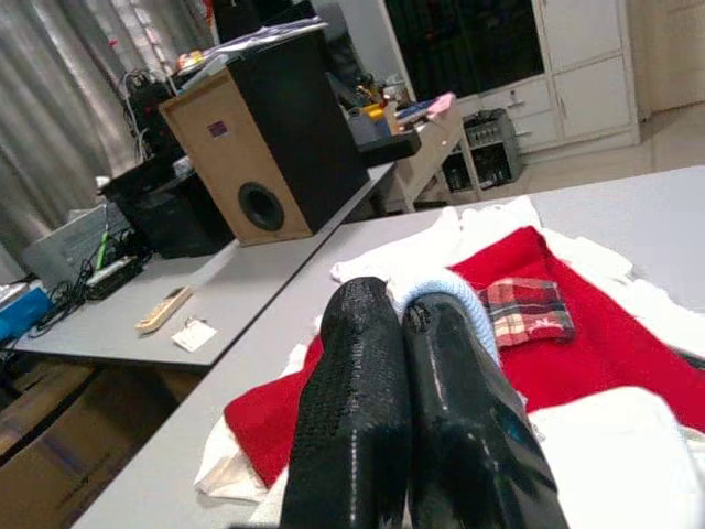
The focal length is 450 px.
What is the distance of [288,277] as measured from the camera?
0.786 m

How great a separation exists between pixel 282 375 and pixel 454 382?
50.2 centimetres

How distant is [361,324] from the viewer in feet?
0.242

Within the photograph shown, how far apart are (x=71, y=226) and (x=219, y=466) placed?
3.483 ft

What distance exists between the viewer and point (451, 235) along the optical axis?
0.636 meters

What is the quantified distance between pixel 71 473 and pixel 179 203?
27.19 inches

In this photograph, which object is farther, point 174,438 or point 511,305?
point 174,438

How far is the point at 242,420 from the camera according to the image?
1.444ft

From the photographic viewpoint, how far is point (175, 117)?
0.888 meters

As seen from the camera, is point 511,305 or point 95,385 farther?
point 95,385

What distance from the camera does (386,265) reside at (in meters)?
0.656

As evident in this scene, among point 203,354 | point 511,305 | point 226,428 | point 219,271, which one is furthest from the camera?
point 219,271

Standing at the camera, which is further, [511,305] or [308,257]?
[308,257]

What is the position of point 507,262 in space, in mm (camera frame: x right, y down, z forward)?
(153, -1, 428)

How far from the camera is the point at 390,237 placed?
75.7 centimetres

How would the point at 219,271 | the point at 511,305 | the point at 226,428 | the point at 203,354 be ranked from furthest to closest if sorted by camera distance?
1. the point at 219,271
2. the point at 203,354
3. the point at 226,428
4. the point at 511,305

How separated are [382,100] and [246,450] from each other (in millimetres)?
1009

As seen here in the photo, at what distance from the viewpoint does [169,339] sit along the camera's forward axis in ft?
2.504

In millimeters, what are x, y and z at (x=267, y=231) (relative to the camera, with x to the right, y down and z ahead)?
(-180, -68, 957)

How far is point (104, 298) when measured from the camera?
1111 millimetres

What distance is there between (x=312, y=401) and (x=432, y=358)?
0.019 meters

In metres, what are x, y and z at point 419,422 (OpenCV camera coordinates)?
(0.010, 0.022, 0.061)

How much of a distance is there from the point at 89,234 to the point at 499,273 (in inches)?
47.82
